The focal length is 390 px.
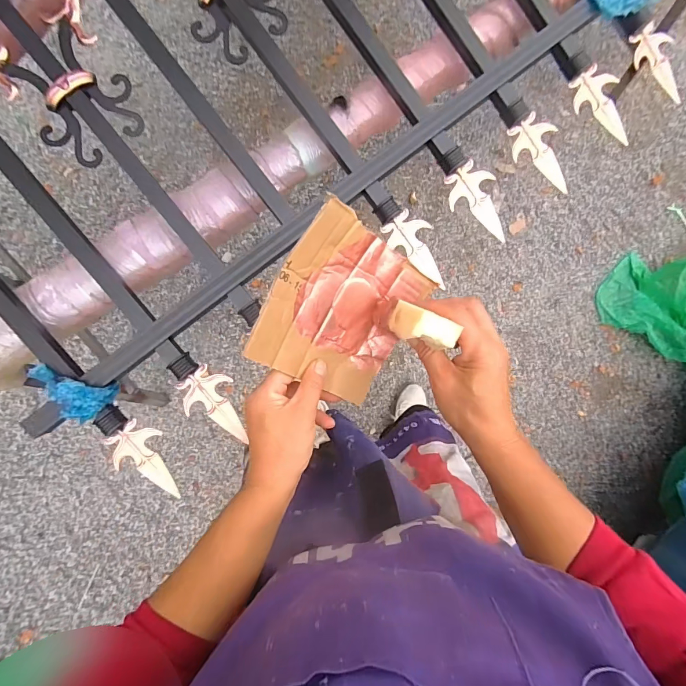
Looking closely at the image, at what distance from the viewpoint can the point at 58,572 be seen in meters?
1.11

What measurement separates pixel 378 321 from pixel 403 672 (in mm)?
293

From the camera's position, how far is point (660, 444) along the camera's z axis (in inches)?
50.64

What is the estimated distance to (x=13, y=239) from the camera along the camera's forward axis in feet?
3.82

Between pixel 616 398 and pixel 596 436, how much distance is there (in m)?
0.14

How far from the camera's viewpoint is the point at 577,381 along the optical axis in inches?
50.26

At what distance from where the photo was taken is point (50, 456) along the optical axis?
1122 mm

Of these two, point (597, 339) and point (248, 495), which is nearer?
point (248, 495)

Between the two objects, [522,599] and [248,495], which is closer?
[522,599]

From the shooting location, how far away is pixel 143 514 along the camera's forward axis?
1149mm

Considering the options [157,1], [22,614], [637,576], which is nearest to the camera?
[637,576]

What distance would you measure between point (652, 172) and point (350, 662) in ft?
5.49

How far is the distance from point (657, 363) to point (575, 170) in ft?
2.26

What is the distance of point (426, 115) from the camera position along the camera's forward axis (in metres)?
0.61

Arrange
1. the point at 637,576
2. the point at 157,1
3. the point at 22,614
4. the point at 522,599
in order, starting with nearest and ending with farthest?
the point at 522,599, the point at 637,576, the point at 22,614, the point at 157,1

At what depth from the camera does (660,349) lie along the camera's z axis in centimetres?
122.3

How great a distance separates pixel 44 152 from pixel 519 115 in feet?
4.32

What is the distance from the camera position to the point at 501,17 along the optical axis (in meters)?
0.66

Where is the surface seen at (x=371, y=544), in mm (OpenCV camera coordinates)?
(22, 157, 303)

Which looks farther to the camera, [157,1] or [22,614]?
[157,1]

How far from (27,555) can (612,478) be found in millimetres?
1785

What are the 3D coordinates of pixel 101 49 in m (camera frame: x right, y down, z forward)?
(-0.754, -0.917, 1.219)

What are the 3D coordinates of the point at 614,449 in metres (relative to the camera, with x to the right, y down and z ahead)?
(0.899, 0.352, 1.291)
